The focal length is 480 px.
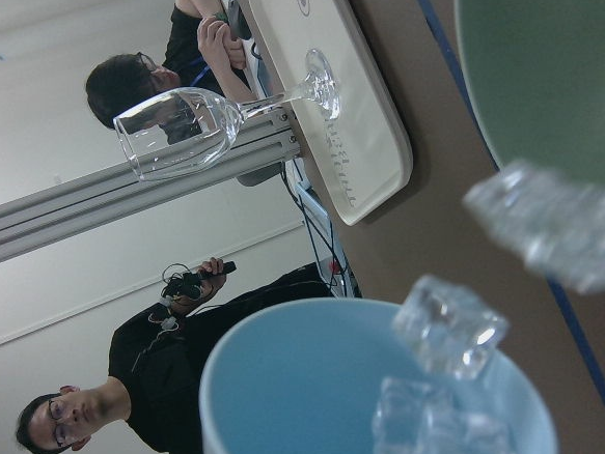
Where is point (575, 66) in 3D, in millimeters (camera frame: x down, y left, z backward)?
(-53, -91, -160)

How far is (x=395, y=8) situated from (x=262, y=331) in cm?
23.4

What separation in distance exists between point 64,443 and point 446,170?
5.248ft

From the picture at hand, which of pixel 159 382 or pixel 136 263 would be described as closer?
pixel 159 382

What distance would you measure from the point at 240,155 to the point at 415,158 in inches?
12.94

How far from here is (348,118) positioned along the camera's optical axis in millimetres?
448

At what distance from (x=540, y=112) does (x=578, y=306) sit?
5.04 inches

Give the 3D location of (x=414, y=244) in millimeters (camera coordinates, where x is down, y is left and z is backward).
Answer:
(15, -96, -413)

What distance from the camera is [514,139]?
0.164 m

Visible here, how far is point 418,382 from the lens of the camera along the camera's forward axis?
171 mm

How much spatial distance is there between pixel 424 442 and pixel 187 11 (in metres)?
1.535

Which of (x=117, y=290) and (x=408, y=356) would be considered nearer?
(x=408, y=356)

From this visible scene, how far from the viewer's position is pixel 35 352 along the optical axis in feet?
7.646

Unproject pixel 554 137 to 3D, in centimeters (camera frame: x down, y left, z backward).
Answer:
(-3.0, -8.5, -16.3)

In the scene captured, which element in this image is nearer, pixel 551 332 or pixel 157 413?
pixel 551 332

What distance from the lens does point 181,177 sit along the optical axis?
0.619 metres

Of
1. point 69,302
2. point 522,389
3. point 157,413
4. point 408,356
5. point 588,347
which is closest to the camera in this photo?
point 522,389

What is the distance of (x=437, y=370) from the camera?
170mm

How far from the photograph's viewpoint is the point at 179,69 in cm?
149.6

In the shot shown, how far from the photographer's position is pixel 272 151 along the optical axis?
641 mm

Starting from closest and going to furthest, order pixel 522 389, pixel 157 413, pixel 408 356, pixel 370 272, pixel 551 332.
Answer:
pixel 522 389 → pixel 408 356 → pixel 551 332 → pixel 370 272 → pixel 157 413

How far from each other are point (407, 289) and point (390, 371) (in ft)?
1.000

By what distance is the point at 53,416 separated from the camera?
1476 mm
